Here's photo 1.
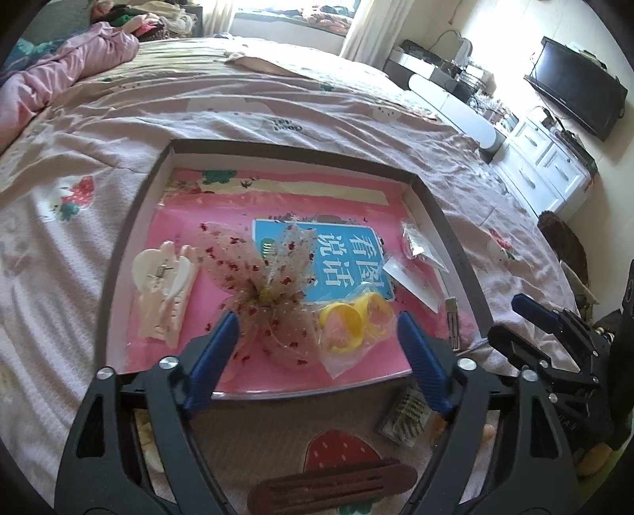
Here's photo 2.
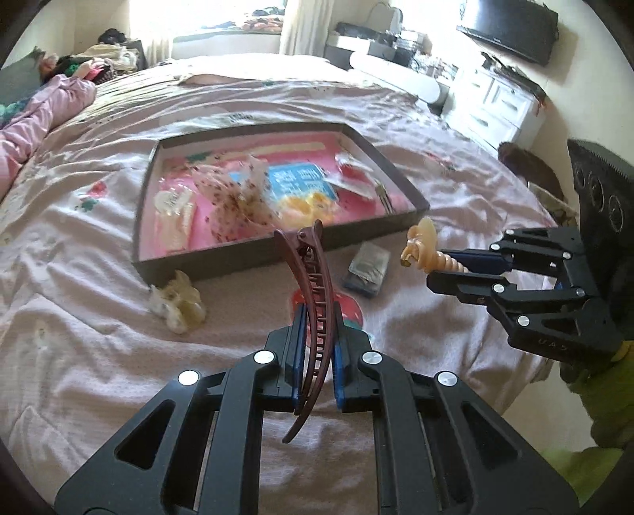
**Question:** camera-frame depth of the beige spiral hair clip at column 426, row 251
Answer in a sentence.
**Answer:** It's about 5.6 in away.

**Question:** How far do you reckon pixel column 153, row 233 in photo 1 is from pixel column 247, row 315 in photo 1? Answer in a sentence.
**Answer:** It's about 4.4 in.

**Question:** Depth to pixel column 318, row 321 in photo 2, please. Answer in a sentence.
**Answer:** That's 3.8 in.

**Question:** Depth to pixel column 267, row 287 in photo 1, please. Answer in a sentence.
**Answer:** The camera is 5.9 in from pixel column 267, row 287 in photo 1.

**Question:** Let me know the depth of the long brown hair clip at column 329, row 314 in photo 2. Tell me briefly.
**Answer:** Looks like 3.7 in.

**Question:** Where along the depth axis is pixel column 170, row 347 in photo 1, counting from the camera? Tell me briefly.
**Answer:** 4.9 in from the camera.

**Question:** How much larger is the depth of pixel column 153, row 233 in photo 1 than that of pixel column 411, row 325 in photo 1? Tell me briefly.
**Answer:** Roughly 2.8 in farther from the camera.

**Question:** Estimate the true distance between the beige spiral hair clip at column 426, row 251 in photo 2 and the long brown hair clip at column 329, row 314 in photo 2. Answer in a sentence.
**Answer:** That's roughly 3.3 in.

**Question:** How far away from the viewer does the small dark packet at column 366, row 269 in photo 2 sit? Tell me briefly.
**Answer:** About 8.0 in.

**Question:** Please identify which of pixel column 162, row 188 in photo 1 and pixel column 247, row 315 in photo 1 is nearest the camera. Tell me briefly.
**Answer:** pixel column 247, row 315 in photo 1

